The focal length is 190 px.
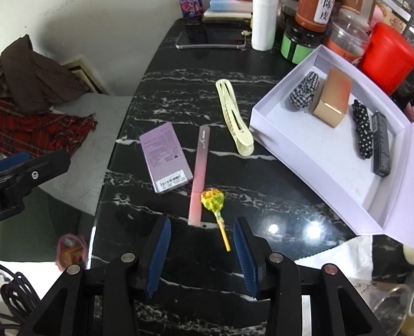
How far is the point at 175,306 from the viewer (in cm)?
19.4

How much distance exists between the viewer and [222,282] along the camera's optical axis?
0.201 meters

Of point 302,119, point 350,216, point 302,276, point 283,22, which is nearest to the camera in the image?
point 302,276

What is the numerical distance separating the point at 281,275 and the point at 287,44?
0.356 meters

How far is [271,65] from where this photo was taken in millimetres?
298

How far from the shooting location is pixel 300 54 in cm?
26.2

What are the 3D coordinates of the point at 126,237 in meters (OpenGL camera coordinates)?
(-0.110, -0.095, -0.229)

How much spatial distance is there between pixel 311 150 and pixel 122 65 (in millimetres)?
711

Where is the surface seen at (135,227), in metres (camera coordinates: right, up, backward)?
(-0.095, -0.079, -0.233)

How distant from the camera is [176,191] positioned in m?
0.243

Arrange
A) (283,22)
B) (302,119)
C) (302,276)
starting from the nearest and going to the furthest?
(302,276) → (302,119) → (283,22)

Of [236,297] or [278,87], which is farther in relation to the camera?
[278,87]

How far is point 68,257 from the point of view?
691 millimetres

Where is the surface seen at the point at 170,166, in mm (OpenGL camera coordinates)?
(-46, 2, -237)

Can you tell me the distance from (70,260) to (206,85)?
39.26 inches

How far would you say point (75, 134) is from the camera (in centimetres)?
61.7

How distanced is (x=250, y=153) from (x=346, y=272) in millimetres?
221

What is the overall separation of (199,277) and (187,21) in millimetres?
533

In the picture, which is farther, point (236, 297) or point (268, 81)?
point (268, 81)

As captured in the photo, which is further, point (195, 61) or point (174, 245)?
point (195, 61)

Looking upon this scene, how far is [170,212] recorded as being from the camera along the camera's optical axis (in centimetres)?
23.5

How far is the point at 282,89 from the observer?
9.24 inches

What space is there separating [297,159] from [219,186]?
4.07 inches
